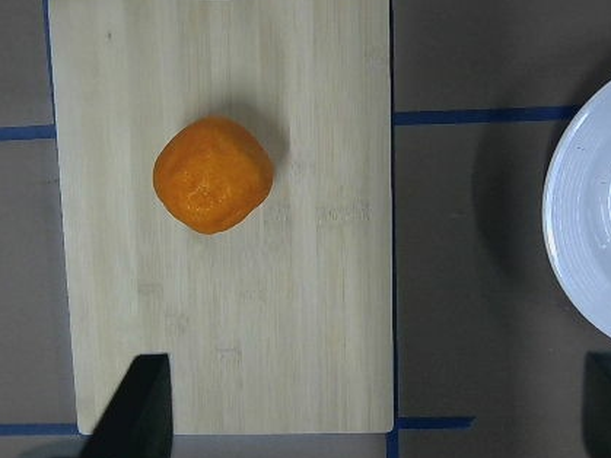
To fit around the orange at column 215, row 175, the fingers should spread 76 mm.
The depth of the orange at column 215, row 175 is 425 mm.
